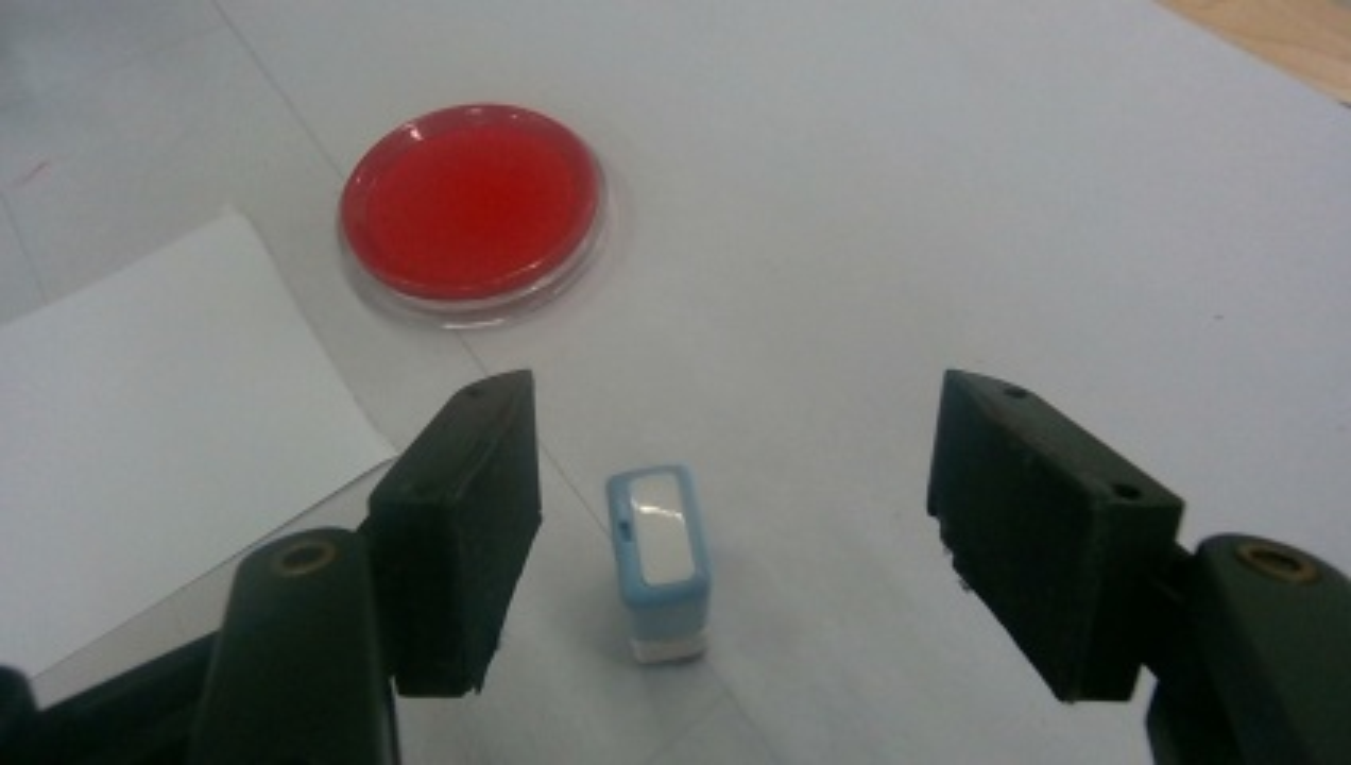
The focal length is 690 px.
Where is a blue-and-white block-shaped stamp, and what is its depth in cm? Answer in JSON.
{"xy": [654, 505], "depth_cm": 11.1}
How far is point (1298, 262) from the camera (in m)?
0.210
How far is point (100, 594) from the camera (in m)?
0.163
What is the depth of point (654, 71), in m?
0.252
